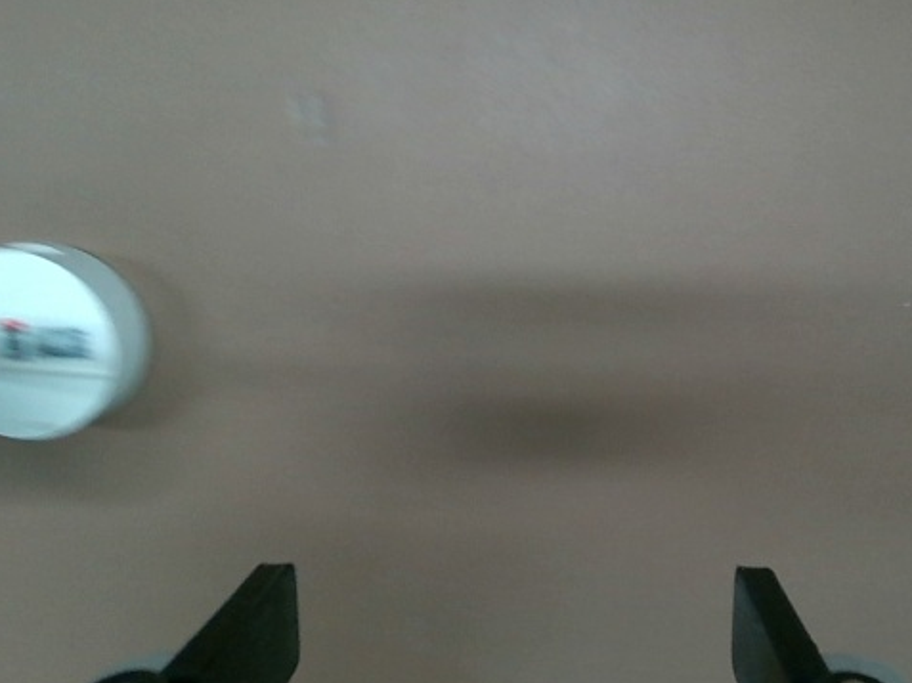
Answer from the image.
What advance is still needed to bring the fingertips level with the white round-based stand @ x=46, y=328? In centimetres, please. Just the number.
28.9
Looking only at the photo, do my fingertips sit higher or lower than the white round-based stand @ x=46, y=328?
lower
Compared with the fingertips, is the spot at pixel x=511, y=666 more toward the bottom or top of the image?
bottom
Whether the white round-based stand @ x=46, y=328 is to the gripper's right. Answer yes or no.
no
